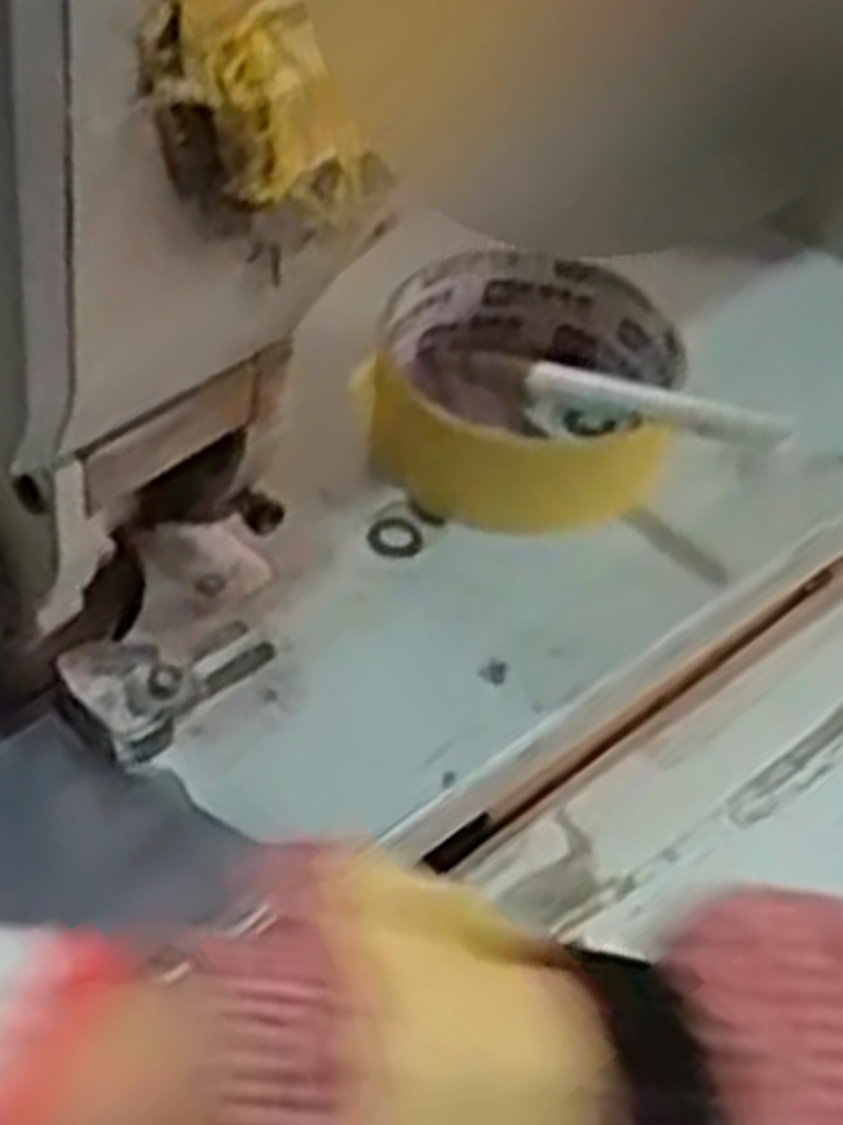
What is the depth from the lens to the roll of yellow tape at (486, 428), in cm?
50.5
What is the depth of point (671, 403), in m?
0.466
